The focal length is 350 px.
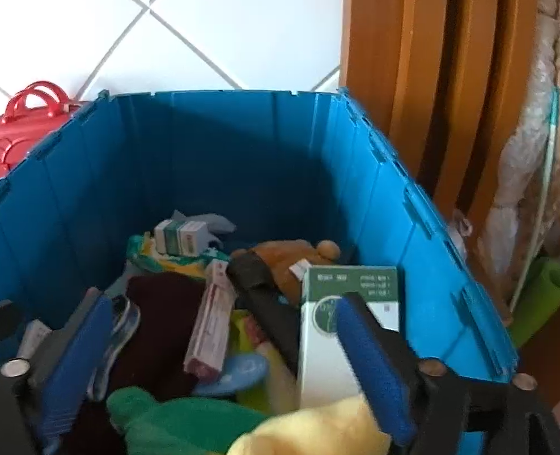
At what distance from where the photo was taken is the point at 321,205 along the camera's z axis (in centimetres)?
55.7

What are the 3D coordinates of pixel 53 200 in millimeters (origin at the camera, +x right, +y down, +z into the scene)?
(-252, -27, 332)

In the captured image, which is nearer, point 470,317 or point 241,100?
point 470,317

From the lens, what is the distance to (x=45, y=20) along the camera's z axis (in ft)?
1.88

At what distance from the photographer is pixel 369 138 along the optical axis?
37.0 centimetres

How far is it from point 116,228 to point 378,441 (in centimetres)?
46.2

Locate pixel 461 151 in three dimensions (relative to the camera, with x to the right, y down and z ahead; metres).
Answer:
(0.439, -0.170, 0.740)

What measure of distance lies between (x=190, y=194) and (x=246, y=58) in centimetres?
35.1

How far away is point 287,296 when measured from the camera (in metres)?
0.33

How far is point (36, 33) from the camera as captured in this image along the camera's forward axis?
58.5 cm

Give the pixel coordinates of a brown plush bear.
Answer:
(288,256)

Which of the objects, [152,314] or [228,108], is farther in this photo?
[228,108]

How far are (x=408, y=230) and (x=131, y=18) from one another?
714 mm

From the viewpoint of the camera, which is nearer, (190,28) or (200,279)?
(200,279)

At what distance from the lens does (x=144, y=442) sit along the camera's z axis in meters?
0.18

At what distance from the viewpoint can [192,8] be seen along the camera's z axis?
0.62 meters

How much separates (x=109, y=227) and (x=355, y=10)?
1.932 feet

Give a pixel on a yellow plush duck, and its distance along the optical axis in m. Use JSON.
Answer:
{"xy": [305, 449], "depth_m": 0.164}

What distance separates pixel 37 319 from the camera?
0.949ft
